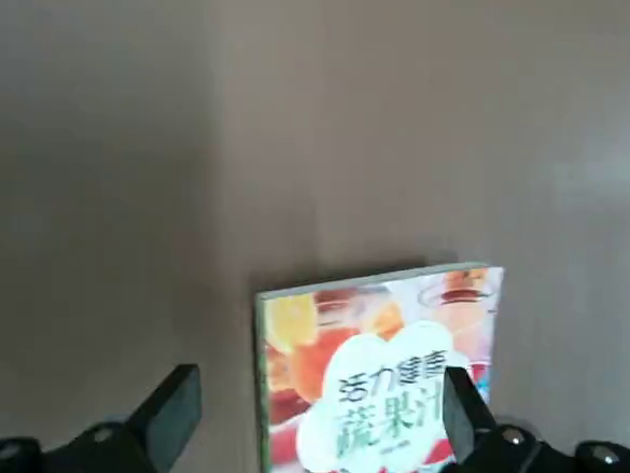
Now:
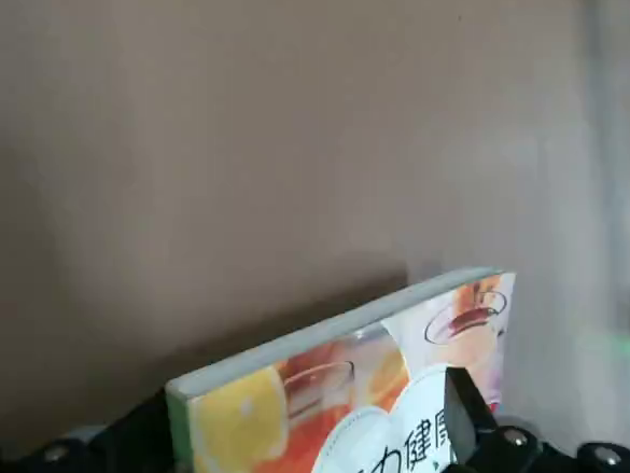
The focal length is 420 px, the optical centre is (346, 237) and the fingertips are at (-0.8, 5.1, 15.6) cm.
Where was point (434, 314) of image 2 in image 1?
[427, 286]
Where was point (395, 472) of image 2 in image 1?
[388, 382]
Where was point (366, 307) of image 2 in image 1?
[382, 271]
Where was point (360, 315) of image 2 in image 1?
[376, 274]
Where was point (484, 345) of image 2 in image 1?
[472, 317]
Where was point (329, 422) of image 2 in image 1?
[344, 335]
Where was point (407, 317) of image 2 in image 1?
[405, 283]
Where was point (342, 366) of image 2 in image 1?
[355, 304]
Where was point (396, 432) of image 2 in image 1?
[391, 357]
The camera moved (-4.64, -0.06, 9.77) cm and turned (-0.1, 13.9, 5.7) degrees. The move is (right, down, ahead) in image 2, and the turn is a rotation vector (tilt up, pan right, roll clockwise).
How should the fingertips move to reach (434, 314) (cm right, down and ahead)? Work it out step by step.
Match in image 1: (427, 286)
Lens distortion: small
Without the rotation = (427, 286) rotated by (0.1, -13.9, -5.7) degrees = (329, 281)
Disparity in x = 329 − 434 = -105 px
Pixels from centre = 329 − 346 = -17 px
Depth = (focal length × move right − pixels from centre × move ahead) ÷ disparity = (420 × (-4.64) − (-17) × 9.77) ÷ (-105) = (-1948.8 − (-166.09)) ÷ (-105) = -1782.71 ÷ (-105) = 17.0 cm
Right of the camera = (x − centre x) × depth ÷ focal length = (434 − 346) × 17.0 ÷ 420 = 3.6 cm
Down from the camera = (y − centre y) × depth ÷ focal length = (314 − 237) × 17.0 ÷ 420 = 3.1 cm
Offset = (right, down, depth) − fingertips = (3.6, 3.1, 17.0) − (-0.8, 5.1, 15.6) = (4.4, -2.0, 1.4) cm
Would closing now pinch that exact spot? no
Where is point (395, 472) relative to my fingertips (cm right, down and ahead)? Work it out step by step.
Match in image 1: (388, 382)
Lens distortion: small
Without the rotation = (388, 382) rotated by (0.1, -13.9, -5.7) degrees = (300, 382)
Disparity in x = 300 − 395 = -95 px
Pixels from centre = 300 − 346 = -46 px
Depth = (focal length × move right − pixels from centre × move ahead) ÷ disparity = (420 × (-4.64) − (-46) × 9.77) ÷ (-95) = (-1948.8 − (-449.42)) ÷ (-95) = -1499.38 ÷ (-95) = 15.8 cm
Right of the camera = (x − centre x) × depth ÷ focal length = (395 − 346) × 15.8 ÷ 420 = 1.8 cm
Down from the camera = (y − centre y) × depth ÷ focal length = (472 − 237) × 15.8 ÷ 420 = 8.8 cm
Offset = (right, down, depth) − fingertips = (1.8, 8.8, 15.8) − (-0.8, 5.1, 15.6) = (2.6, 3.7, 0.2) cm
Would closing now pinch that exact spot? no
